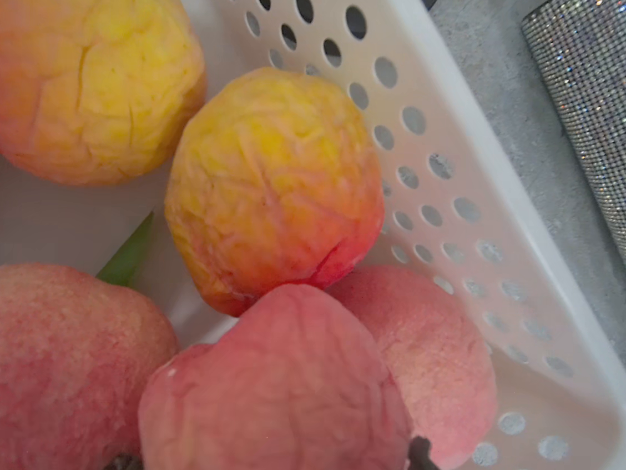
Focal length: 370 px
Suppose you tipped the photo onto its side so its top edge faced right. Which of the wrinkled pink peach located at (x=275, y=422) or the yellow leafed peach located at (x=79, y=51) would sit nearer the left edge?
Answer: the wrinkled pink peach
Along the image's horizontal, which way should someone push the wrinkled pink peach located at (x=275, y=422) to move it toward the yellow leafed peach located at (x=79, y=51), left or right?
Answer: left
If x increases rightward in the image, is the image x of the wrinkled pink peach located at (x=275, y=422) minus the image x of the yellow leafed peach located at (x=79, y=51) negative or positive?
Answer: positive
